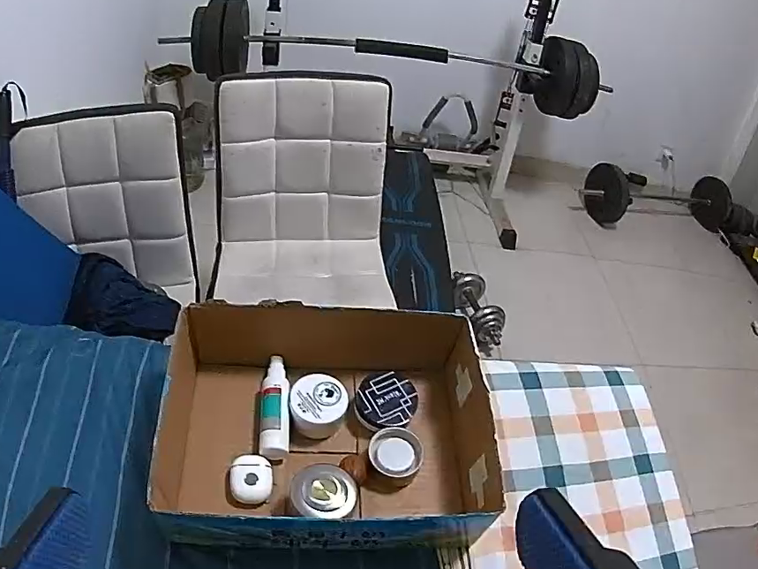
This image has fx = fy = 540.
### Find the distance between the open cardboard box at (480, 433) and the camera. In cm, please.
Roughly 55.4cm from the viewpoint.

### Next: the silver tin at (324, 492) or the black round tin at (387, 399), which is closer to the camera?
The silver tin sits closer.

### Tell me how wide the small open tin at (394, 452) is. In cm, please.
Somewhere near 6.3cm.

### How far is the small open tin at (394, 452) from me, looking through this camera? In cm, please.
Looks like 58.7cm.

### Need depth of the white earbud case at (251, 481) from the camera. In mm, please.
Somewhere near 565mm.

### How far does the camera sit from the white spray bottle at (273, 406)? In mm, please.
Looks like 615mm.

